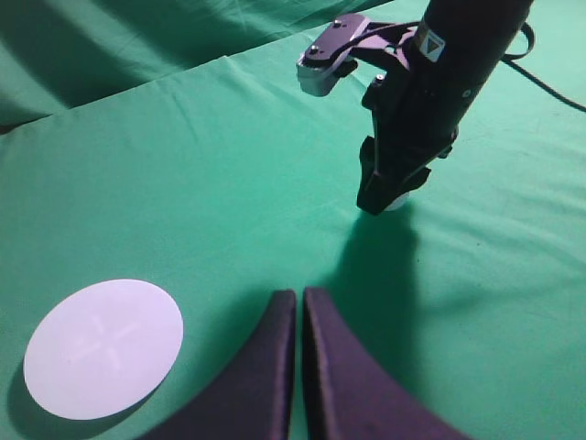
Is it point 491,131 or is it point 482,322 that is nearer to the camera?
point 482,322

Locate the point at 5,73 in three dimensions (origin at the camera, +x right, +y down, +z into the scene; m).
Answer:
(-0.383, -0.174, 0.604)

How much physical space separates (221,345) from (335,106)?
33.2 centimetres

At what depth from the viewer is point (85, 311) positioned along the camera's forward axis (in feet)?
1.252

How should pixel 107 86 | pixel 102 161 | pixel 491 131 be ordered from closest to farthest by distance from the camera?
pixel 491 131
pixel 102 161
pixel 107 86

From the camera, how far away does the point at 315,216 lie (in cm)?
43.6

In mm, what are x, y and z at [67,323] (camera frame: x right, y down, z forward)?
(-185, 97, 373)

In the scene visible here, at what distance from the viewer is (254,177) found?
0.491m

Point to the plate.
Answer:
[103, 348]

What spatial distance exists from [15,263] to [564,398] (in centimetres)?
47.9

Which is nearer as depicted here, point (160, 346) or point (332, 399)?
point (332, 399)

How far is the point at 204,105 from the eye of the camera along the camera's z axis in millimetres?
610

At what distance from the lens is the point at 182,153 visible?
0.540 meters

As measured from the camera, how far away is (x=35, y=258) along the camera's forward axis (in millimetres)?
450

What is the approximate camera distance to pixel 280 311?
10.2cm

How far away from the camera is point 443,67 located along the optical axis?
26.9cm

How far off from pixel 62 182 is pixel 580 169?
0.551 metres

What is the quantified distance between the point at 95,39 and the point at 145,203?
0.300 meters
